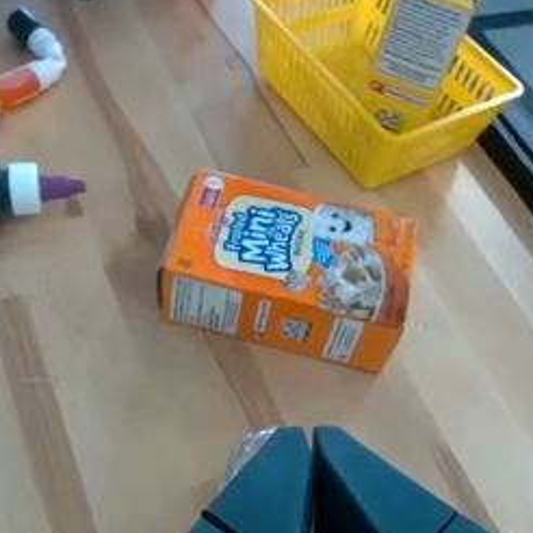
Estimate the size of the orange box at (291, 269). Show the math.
True size ~ 12.0 cm
Opposite edges: (171, 239), (408, 299)
Apparent size = sqrt((408 - 171)**2 + (299 - 239)**2) = 244 px
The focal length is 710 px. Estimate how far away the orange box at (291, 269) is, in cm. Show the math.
Distance from the camera = focal length * true size / apparent size = 710 * 12.0 / 244 = 34.9 cm
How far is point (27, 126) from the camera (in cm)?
43.3
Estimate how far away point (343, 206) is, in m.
0.373
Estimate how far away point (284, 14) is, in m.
0.466
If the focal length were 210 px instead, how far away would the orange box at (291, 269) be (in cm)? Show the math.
Distance from the camera = focal length * true size / apparent size = 210 * 12.0 / 244 = 10.3 cm
